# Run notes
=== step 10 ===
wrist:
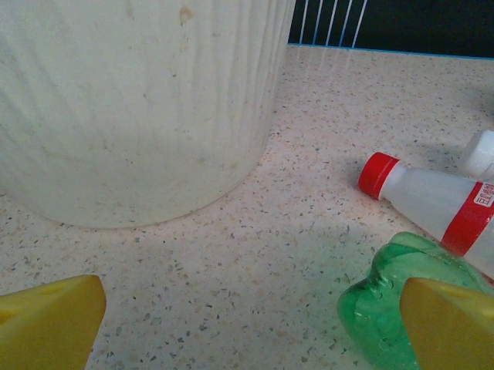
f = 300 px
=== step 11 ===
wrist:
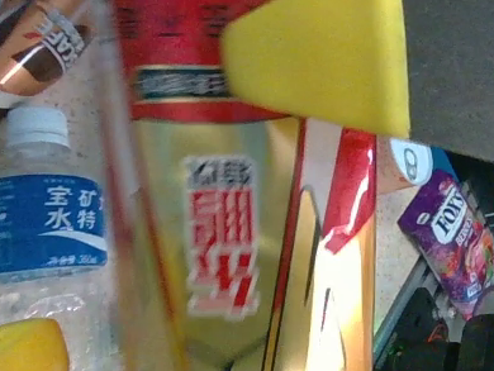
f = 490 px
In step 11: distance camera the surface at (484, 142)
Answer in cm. about 8.9cm
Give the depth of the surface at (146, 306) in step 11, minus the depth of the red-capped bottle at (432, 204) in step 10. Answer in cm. -6.7cm
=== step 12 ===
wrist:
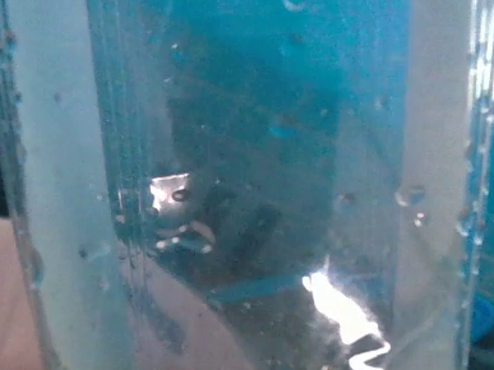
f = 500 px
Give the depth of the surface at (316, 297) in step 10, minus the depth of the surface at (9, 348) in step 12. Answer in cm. -17.6cm
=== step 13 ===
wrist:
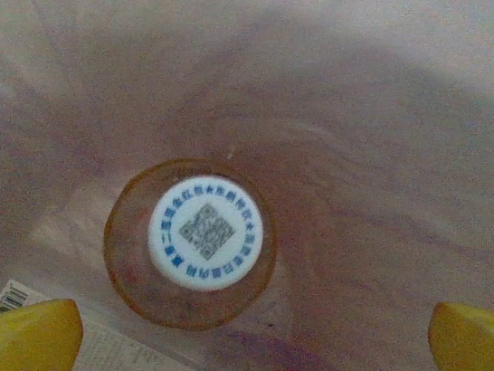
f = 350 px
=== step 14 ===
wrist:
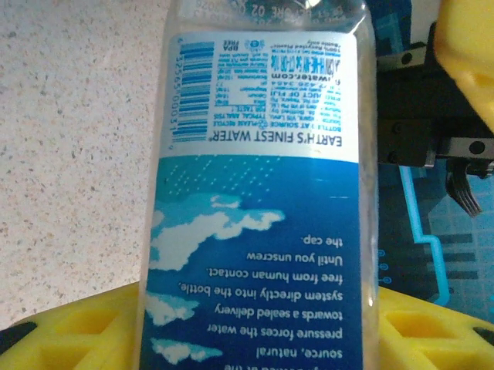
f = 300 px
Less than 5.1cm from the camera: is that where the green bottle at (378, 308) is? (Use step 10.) nope
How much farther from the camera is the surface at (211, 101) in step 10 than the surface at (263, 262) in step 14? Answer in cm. 8.3cm
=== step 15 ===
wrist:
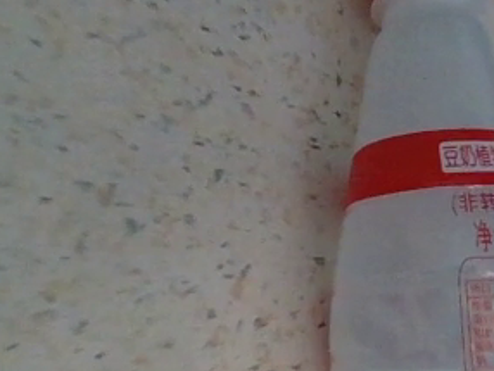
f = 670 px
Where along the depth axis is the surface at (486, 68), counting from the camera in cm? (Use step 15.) about 16.5cm
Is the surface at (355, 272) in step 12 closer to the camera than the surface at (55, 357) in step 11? yep
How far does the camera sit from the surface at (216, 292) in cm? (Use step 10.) about 16.8cm
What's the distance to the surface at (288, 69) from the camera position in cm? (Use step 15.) about 18.5cm
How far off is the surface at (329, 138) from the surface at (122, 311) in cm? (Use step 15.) about 7.3cm
